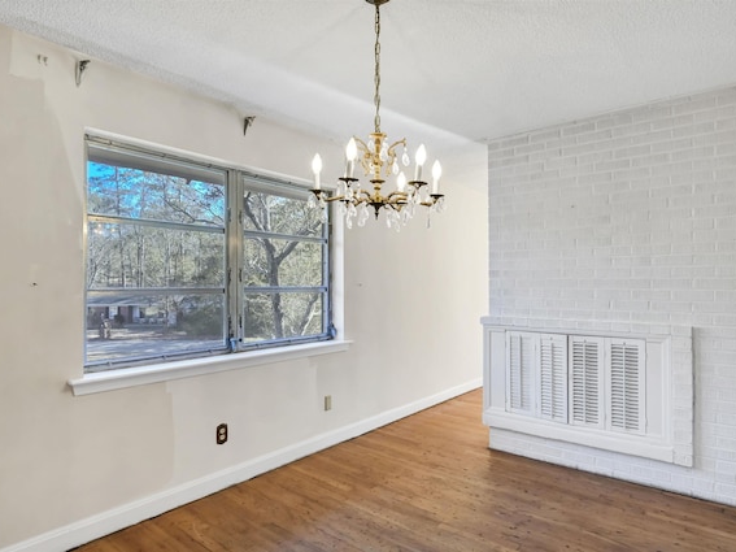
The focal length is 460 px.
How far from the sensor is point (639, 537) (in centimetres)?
236

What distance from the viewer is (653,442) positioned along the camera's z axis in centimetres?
291

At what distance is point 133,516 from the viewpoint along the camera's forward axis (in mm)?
2546

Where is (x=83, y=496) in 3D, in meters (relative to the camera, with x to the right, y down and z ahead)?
(-1.45, 1.13, 2.39)

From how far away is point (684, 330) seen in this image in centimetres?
282

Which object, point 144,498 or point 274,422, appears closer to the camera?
point 144,498

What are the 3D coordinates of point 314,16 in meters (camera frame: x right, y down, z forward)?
(-0.23, -1.13, 2.01)

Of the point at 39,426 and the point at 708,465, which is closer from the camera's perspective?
the point at 39,426

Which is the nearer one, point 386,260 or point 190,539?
point 190,539

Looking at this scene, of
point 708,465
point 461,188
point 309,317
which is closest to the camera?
point 708,465

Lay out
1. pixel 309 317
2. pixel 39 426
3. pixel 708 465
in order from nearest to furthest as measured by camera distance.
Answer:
pixel 39 426
pixel 708 465
pixel 309 317

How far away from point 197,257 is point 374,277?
164 cm

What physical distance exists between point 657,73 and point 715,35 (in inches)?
16.0

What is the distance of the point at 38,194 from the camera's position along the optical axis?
229 cm

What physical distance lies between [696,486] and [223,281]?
3289mm

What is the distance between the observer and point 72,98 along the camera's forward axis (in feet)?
7.91

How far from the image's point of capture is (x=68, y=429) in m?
2.36

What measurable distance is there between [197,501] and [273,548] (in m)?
0.74

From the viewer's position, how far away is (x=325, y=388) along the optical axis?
145 inches

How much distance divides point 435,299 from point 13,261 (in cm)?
369

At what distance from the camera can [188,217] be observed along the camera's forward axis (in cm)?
297

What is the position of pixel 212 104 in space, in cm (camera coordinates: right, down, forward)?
(-101, -111, 301)

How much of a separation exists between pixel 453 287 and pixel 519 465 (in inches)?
91.9
